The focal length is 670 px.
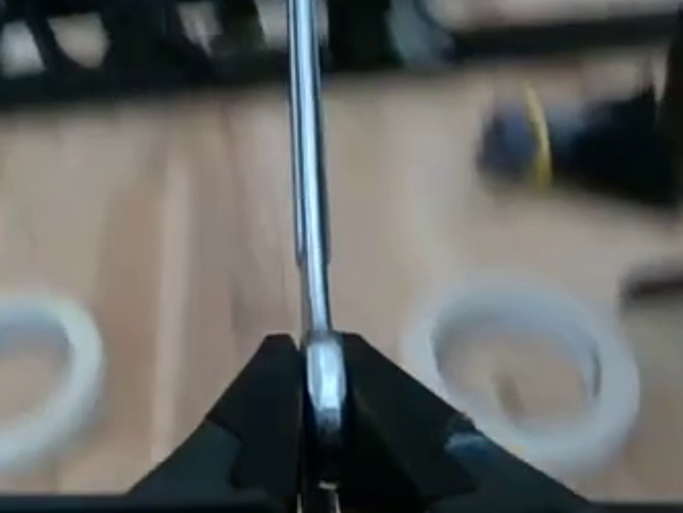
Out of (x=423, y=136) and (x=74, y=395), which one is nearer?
(x=74, y=395)

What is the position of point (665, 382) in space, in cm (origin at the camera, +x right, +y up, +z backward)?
(16.3, -6.4, -36.5)

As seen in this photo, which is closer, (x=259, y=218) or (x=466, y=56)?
(x=259, y=218)

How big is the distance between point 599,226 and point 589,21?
0.945ft

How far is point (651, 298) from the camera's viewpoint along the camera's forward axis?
409 mm

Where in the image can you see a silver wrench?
(300, 115)

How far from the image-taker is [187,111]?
56.4 centimetres

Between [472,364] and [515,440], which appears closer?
[515,440]

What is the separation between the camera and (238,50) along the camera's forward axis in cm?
60.6

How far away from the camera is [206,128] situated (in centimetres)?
54.5

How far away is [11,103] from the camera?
1.840ft

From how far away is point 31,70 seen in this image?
1.926ft

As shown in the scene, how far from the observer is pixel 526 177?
0.48 m

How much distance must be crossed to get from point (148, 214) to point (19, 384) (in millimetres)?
157

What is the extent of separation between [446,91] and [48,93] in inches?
13.95

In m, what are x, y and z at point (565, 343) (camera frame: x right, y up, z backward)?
(0.120, -0.047, -0.384)

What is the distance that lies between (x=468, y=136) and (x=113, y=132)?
0.29 meters

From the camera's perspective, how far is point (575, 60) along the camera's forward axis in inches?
24.37
